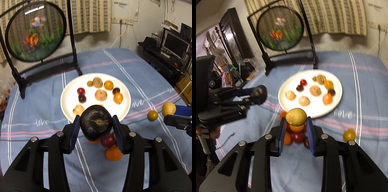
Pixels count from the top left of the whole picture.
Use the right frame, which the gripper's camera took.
- depth to the yellow-brown fruit at <296, 118> (millimetres): 113
- camera-to-plate at <315, 107> distance (millimetres): 314
- measured distance the plate at <315, 107> to the yellow-brown fruit at <296, 118> (millimetres): 217
- the surface at <233, 135> vs the surface at <266, 27> closest: surface at <233, 135>
- the surface at <290, 158> range from camera (millimetres): 222
- farther one between the surface at <293, 168> and the surface at <256, 66>: surface at <256, 66>
- the surface at <361, 139> z-depth (millimetres): 180
